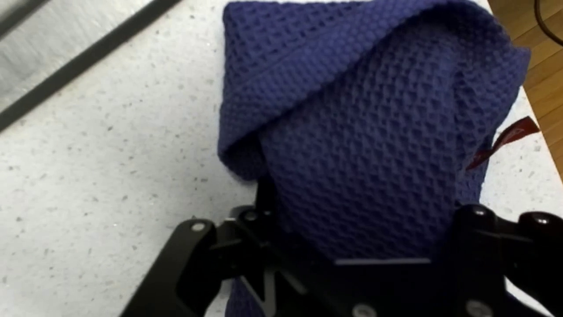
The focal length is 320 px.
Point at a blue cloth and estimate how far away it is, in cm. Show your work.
Position in the image: (372, 84)
Opposite edges: (220, 129), (495, 129)
Size in the image = 495 - 220 = 275 px
Real size ≈ 11.2 cm
Distance from the camera = focal length * real size / size in the image = 320 * 11.2 / 275 = 13.0 cm
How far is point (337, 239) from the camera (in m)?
0.126
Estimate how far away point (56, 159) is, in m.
0.158
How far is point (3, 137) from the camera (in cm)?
15.3
